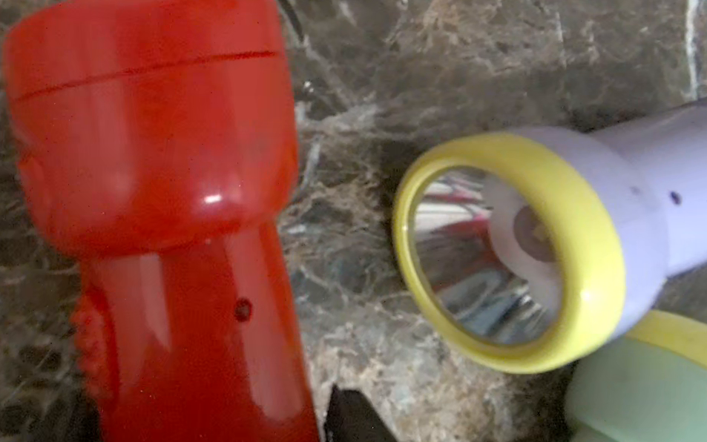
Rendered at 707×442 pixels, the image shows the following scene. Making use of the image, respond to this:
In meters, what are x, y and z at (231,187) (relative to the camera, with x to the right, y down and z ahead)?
(-0.017, -0.004, 0.067)

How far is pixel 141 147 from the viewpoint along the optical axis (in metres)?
0.060

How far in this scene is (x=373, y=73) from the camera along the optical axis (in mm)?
132

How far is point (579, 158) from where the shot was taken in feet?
0.369

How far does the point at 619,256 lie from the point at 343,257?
5.3 cm

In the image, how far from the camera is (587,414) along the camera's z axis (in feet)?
0.496

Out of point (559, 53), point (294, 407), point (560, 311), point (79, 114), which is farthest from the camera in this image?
point (559, 53)

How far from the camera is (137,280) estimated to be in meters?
0.067

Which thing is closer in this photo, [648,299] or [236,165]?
[236,165]

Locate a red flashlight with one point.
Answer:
(155, 124)

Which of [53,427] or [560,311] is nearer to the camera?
[53,427]

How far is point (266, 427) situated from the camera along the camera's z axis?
0.247ft

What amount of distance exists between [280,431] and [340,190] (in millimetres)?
62

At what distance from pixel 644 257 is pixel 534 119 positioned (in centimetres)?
6.3

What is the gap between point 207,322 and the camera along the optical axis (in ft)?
0.230

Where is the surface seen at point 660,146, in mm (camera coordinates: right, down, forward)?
(67, -18, 140)

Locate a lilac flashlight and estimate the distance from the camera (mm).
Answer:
[701, 187], 141 mm

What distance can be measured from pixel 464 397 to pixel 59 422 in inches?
4.19

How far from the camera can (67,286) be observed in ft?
0.297
